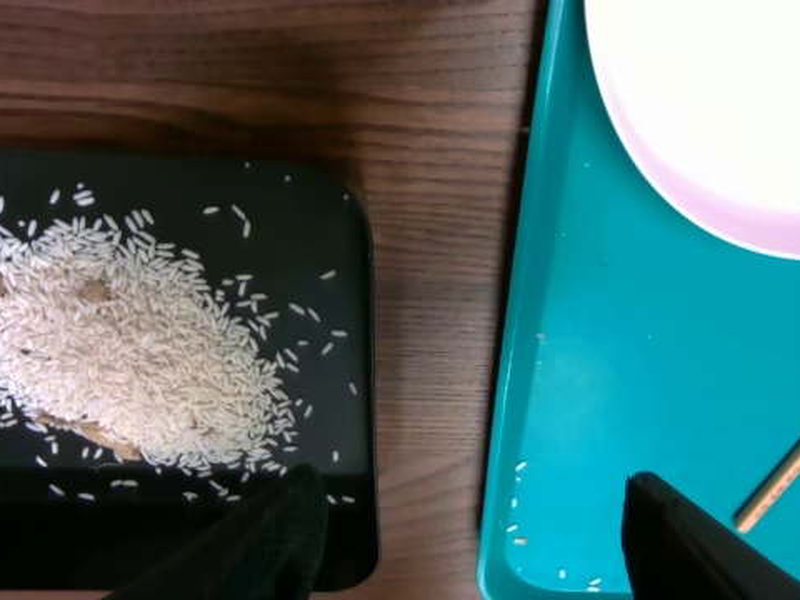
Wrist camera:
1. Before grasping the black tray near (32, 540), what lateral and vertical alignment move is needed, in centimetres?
20.0cm left / 13.1cm down
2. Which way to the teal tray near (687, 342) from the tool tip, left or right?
right
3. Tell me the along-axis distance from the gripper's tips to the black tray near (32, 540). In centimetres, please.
9.8cm
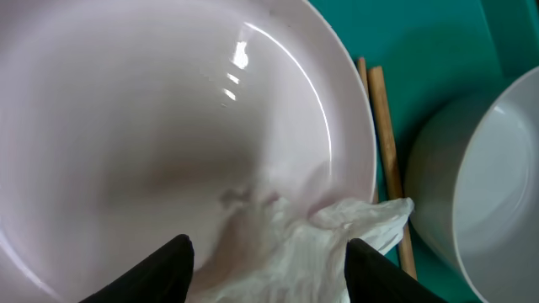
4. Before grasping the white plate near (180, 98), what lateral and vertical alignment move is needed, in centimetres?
4.1cm left / 3.9cm up
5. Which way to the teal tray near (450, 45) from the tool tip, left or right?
right
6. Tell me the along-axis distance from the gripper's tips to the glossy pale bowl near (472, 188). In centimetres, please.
6.8cm
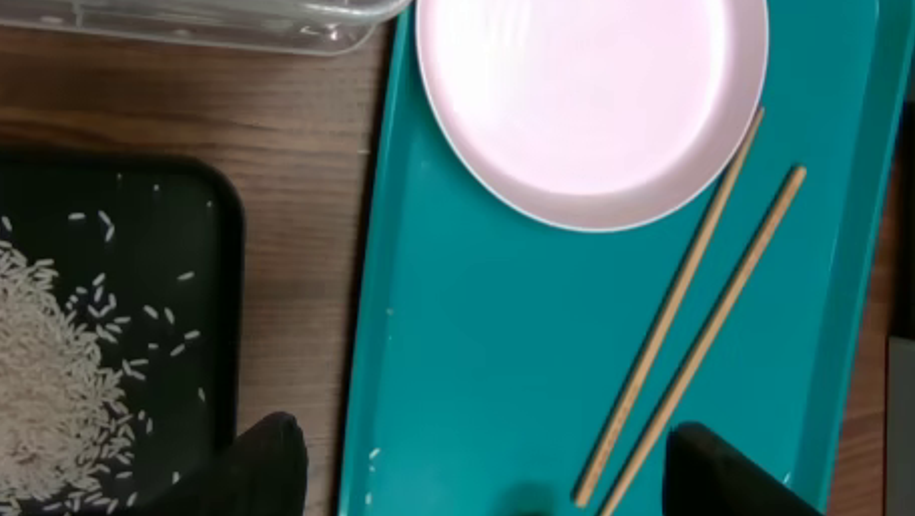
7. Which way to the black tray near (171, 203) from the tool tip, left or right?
left
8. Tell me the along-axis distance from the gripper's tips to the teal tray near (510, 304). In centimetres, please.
20.7cm
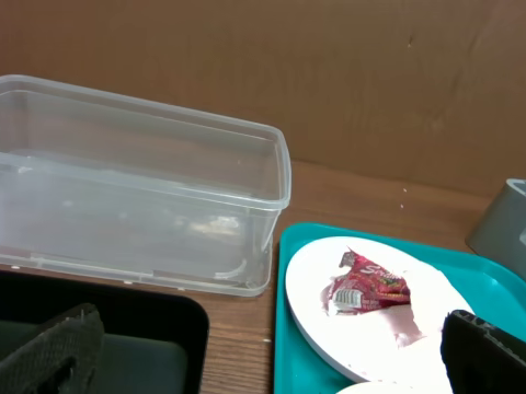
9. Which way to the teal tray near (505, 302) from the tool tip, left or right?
right
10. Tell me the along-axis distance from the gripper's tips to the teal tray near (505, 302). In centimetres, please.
23.8cm
